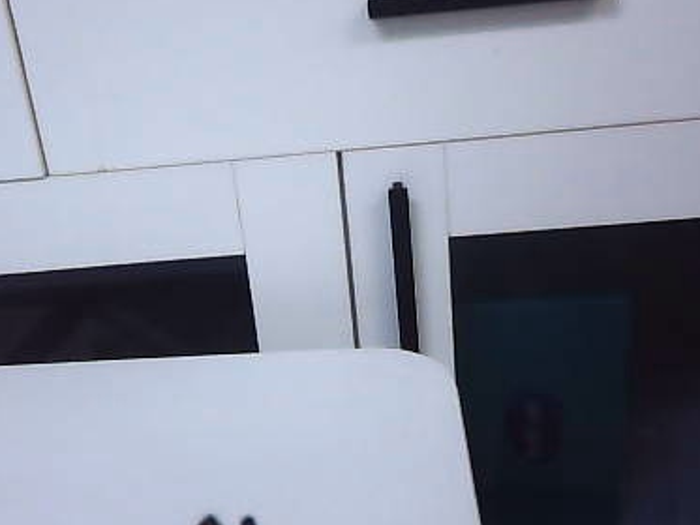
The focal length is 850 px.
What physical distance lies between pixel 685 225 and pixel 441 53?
212 millimetres

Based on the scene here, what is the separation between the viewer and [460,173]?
0.576m

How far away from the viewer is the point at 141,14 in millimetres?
526

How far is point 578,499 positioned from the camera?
72.9 cm

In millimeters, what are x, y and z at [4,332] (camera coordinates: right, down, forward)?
(-256, 52, 627)

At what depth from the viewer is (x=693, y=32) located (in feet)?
1.765

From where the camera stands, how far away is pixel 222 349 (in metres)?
0.635

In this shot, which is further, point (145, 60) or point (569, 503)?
point (569, 503)

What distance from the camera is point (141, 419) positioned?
0.512 meters

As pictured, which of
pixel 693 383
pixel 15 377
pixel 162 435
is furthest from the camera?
pixel 693 383

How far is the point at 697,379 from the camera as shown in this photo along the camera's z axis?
672mm

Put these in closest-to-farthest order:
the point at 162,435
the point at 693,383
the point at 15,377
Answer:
the point at 162,435 < the point at 15,377 < the point at 693,383

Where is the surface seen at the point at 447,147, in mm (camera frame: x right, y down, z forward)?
(65, -77, 568)

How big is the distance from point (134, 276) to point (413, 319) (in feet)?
0.662

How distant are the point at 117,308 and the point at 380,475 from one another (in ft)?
0.855

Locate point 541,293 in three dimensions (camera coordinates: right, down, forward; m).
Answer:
(0.139, 0.022, 0.633)

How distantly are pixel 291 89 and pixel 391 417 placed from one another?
0.216 metres

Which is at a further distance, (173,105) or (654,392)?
(654,392)

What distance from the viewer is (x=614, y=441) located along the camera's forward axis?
2.300ft

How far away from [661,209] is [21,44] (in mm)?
438

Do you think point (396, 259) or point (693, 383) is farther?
point (693, 383)

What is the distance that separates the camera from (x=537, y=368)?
26.30 inches

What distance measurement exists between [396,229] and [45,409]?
25.2 centimetres
